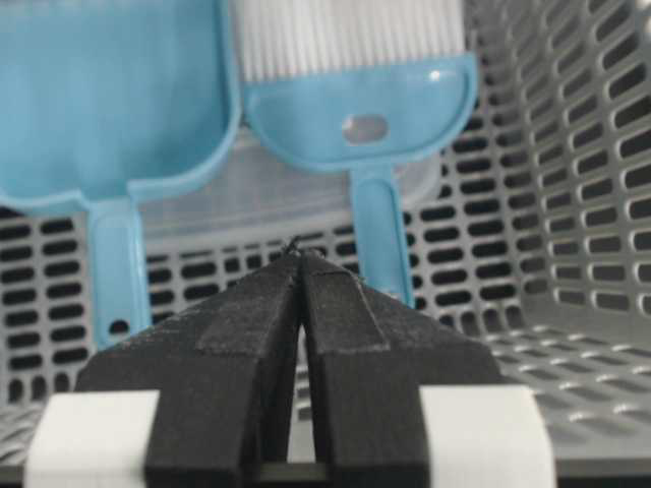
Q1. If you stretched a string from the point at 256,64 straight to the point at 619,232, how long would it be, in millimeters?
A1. 217 mm.

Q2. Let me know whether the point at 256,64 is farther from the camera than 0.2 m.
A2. Yes.

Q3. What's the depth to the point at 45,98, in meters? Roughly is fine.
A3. 0.37 m.

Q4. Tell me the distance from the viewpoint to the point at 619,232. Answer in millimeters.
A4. 334 mm.

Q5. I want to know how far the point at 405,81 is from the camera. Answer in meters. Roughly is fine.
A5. 0.36 m.

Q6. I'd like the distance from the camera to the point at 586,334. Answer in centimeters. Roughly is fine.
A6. 37 cm.

